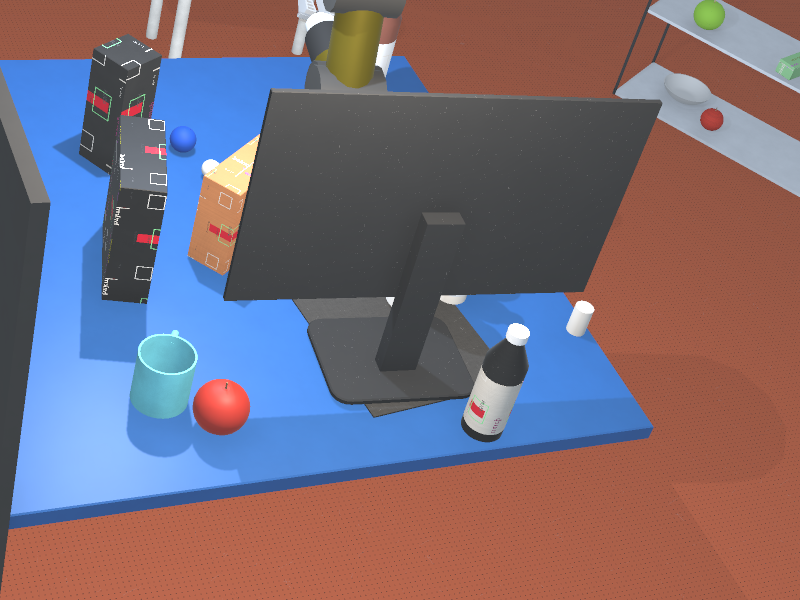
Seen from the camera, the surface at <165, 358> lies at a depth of two hundred nine centimetres.
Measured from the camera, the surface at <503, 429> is two hundred eighteen centimetres away.
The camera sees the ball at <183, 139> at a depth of two hundred forty-nine centimetres.
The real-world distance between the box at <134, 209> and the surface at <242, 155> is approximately twenty-four centimetres.
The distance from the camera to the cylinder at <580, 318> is two hundred thirty-eight centimetres.
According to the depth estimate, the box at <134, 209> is two hundred eleven centimetres from the camera.
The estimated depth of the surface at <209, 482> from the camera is one hundred ninety-nine centimetres.
